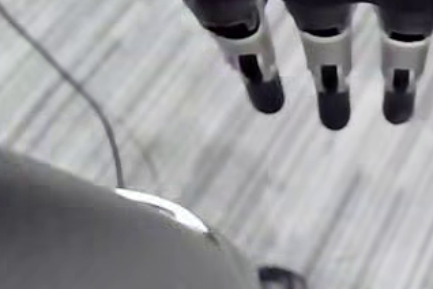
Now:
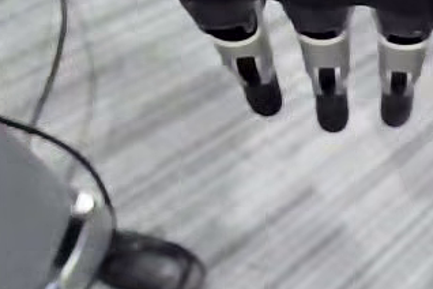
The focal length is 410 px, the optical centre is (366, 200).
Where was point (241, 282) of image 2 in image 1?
[338, 277]
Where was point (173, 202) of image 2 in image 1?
[253, 233]
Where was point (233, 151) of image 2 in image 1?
[282, 167]
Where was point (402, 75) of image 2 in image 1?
on the gripper
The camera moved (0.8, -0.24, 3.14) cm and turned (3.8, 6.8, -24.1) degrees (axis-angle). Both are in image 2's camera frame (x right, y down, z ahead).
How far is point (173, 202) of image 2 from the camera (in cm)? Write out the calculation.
Match in image 1: (253, 233)
Lens distortion: small
With the camera's turn undone = (253, 233) rotated by (-3.8, -6.8, 24.1) degrees = (190, 200)
Disparity in x = 190 - 173 = 17 px
Pixels from centre = 190 - 366 = -176 px
Depth = (focal length * move right - pixels from centre * move ahead) / disparity = (410 * 0.8 - (-176) * 3.14) / 17 = (328 - (-552.64)) / 17 = 880.64 / 17 = 51.8 cm
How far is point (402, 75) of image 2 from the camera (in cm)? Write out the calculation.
Match in image 1: it moves with the camera, so can't triangulate
Estimated depth ~ 15.0 cm
